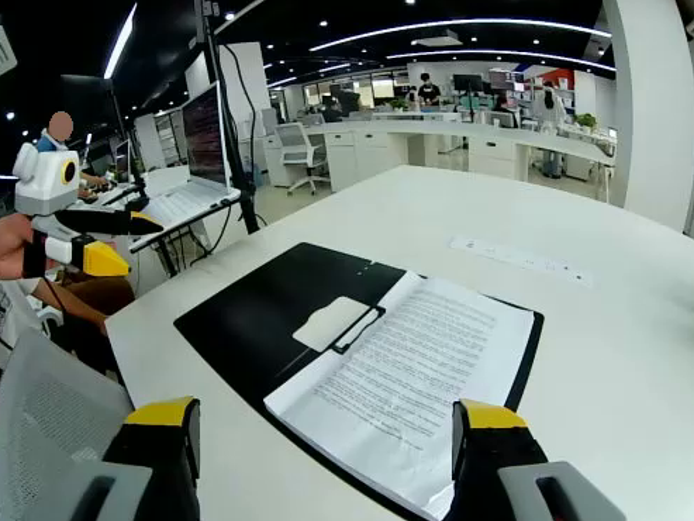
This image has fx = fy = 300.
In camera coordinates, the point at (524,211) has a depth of 676 mm.
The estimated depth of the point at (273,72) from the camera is 4892 mm.
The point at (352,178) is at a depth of 2947 mm.
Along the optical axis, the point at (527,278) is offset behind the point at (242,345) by 62 mm.
